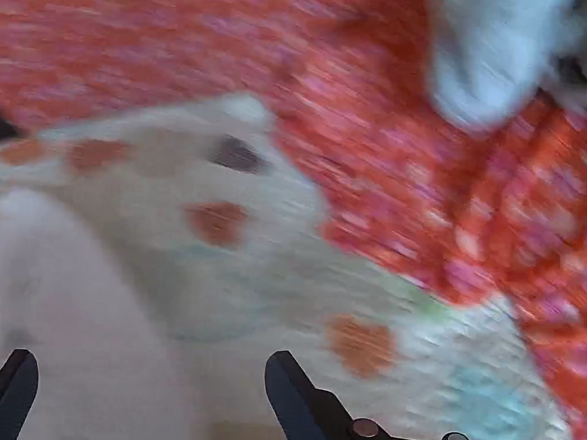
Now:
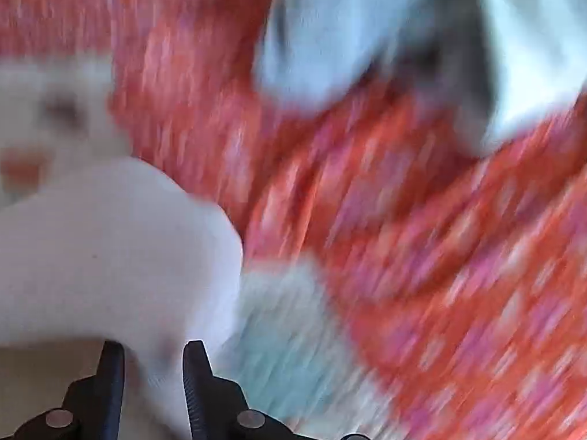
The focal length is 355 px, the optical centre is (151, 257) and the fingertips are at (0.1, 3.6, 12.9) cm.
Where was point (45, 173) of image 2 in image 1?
[239, 228]
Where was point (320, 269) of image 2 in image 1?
[514, 302]
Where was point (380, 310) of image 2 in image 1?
[567, 339]
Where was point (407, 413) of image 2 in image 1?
out of view
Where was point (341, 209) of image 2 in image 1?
[528, 236]
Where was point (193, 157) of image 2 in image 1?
[379, 194]
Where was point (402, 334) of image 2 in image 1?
[582, 363]
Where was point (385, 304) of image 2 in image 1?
[570, 332]
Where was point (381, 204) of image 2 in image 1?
[561, 225]
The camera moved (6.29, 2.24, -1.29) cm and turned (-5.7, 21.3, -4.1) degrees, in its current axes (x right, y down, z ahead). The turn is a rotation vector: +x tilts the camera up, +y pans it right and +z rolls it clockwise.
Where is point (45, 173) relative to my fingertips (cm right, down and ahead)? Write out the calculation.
Match in image 1: (239, 228)
Lens distortion: too large to triangulate
Depth ≈ 31.3 cm
Right of the camera ≈ -9.9 cm
Down from the camera ≈ -7.8 cm
Offset = (right, down, depth) - fingertips = (-9.9, -7.8, 31.3) - (0.1, 3.6, 12.9) = (-10.0, -11.4, 18.4) cm
Would the fingertips close on that exact spot? no
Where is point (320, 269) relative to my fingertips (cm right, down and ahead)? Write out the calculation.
Match in image 1: (514, 302)
Lens distortion: too large to triangulate
Depth ≈ 27.7 cm
Right of the camera ≈ 14.3 cm
Down from the camera ≈ 1.0 cm
Offset = (right, down, depth) - fingertips = (14.3, 1.0, 27.7) - (0.1, 3.6, 12.9) = (14.2, -2.6, 14.8) cm
Would the fingertips close on that exact spot? no
